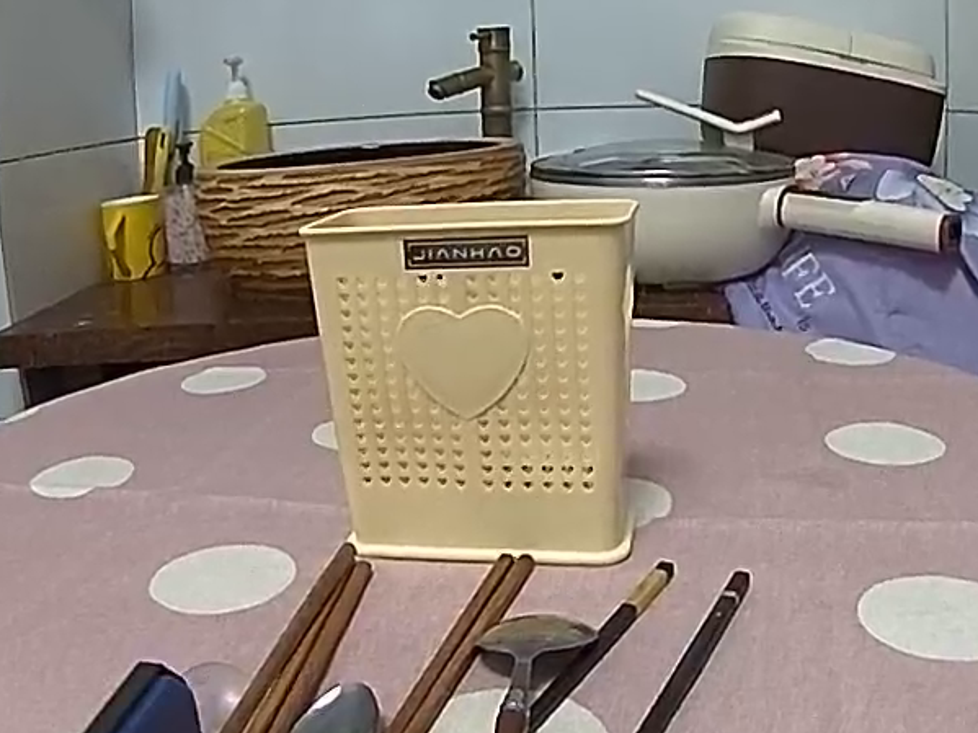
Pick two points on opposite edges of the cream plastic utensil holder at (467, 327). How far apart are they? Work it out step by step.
Real size ≈ 13.4 cm
Opposite edges: (327, 382), (629, 382)
Apparent size = 629 - 327 = 302 px
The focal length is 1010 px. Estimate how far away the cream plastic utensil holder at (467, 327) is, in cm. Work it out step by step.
Depth = focal length * real size / apparent size = 1010 * 13.4 / 302 = 44.8 cm
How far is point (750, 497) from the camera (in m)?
0.514
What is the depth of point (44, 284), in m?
1.087
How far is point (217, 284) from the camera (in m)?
1.150
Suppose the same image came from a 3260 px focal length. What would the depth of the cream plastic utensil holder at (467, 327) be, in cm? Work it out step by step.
Depth = focal length * real size / apparent size = 3260 * 13.4 / 302 = 144.6 cm
